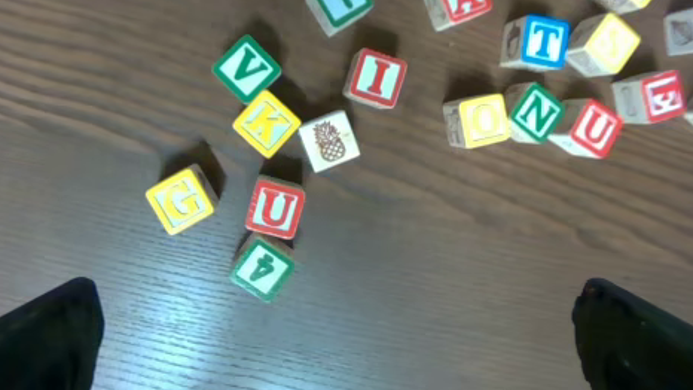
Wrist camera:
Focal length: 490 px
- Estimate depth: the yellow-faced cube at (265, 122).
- Approximately 0.287 metres.
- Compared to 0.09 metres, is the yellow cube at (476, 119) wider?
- No.
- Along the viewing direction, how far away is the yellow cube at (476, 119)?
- 0.305 metres or so.
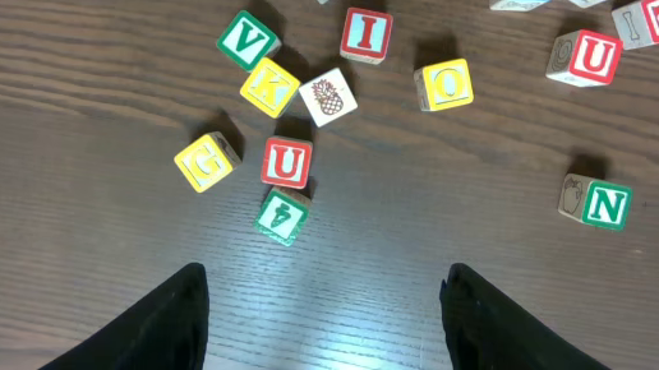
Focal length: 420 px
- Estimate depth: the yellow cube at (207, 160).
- Approximately 0.279 metres.
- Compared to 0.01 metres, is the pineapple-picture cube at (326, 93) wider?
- Yes.
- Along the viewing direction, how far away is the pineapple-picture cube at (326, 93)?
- 0.274 metres or so.
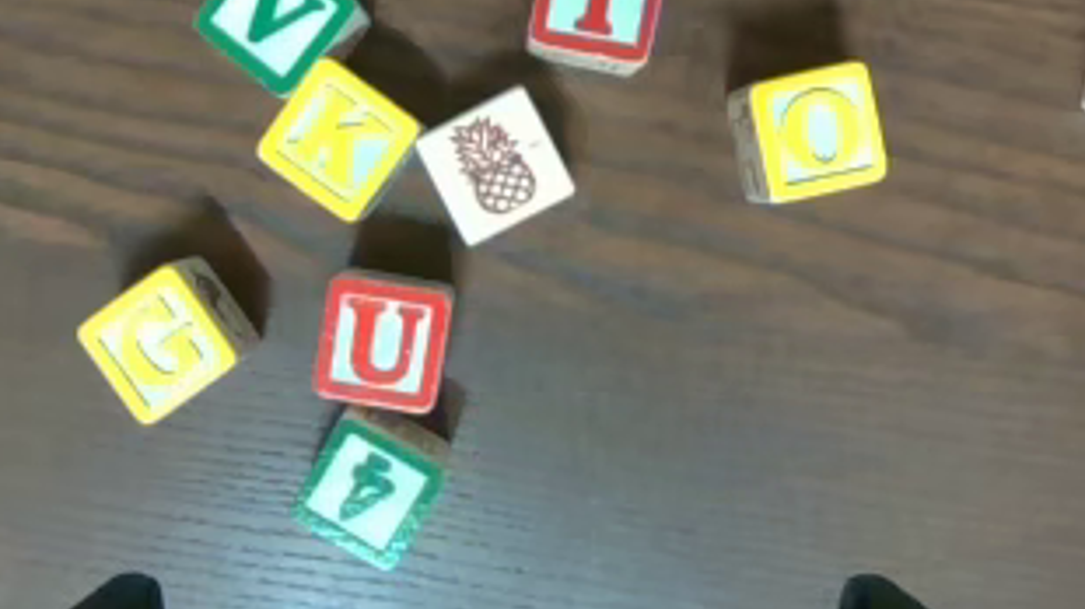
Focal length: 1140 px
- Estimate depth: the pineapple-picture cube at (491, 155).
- Approximately 0.278 metres.
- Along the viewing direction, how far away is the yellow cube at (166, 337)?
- 0.281 metres or so.
